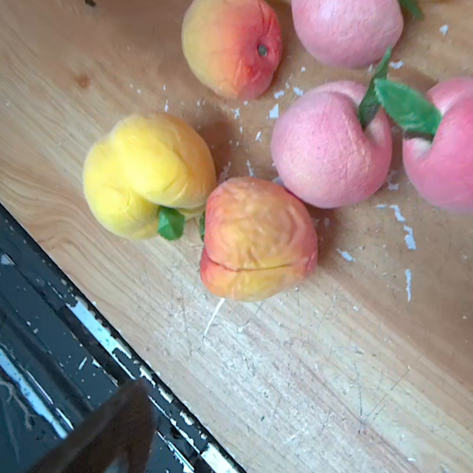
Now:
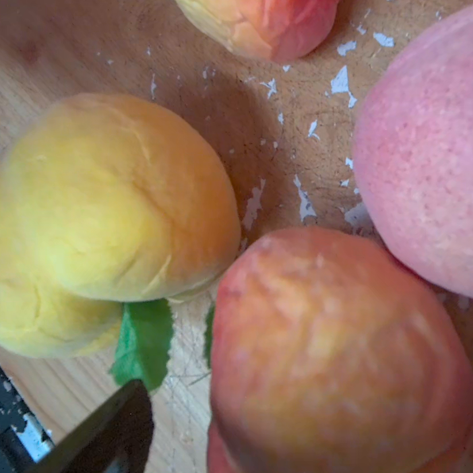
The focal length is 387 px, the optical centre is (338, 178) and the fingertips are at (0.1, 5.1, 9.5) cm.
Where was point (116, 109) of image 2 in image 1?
[164, 118]
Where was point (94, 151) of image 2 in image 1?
[156, 135]
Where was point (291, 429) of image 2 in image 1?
[236, 237]
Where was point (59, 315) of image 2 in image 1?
[137, 206]
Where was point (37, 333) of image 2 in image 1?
[126, 213]
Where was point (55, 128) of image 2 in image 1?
[137, 125]
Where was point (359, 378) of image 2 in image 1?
[263, 220]
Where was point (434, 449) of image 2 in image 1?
[293, 256]
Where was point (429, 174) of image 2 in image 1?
[292, 147]
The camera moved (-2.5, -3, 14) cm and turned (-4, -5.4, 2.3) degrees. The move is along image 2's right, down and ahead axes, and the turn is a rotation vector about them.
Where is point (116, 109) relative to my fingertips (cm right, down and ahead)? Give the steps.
In image 1: (164, 118)
Lens distortion: small
Corrected for the turn = (164, 118) rotated by (4, 5.4, -2.3) degrees = (202, 99)
Parallax in x = 202 - 116 = 86 px
Pixels from centre = 202 - 338 = -136 px
Depth = (focal length · move right - pixels from centre · move ahead) / parallax = (387 · (-2.5) - (-136) · 14) / 86 = (-967.5 - (-1904)) / 86 = 936.5 / 86 = 10.9 cm
Right of the camera = (x - centre x) · depth / focal length = (116 - 338) · 10.9 / 387 = -6.3 cm
Down from the camera = (y - centre y) · depth / focal length = (109 - 178) · 10.9 / 387 = -1.9 cm
Offset = (right, down, depth) - fingertips = (-6.3, -1.9, 10.9) - (0.1, 5.1, 9.5) = (-6.4, -7.0, 1.4) cm
Between the fingers? no
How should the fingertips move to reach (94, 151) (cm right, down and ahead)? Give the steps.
In image 1: (156, 135)
Lens distortion: small
Corrected for the turn = (156, 135) rotated by (4, 5.4, -2.3) degrees = (195, 116)
Parallax in x = 195 - 94 = 101 px
Pixels from centre = 195 - 338 = -143 px
Depth = (focal length · move right - pixels from centre · move ahead) / parallax = (387 · (-2.5) - (-143) · 14) / 101 = (-967.5 - (-2002)) / 101 = 1034.5 / 101 = 10.2 cm
Right of the camera = (x - centre x) · depth / focal length = (94 - 338) · 10.2 / 387 = -6.4 cm
Down from the camera = (y - centre y) · depth / focal length = (151 - 178) · 10.2 / 387 = -0.7 cm
Offset = (right, down, depth) - fingertips = (-6.4, -0.7, 10.2) - (0.1, 5.1, 9.5) = (-6.5, -5.8, 0.7) cm
Between the fingers? no
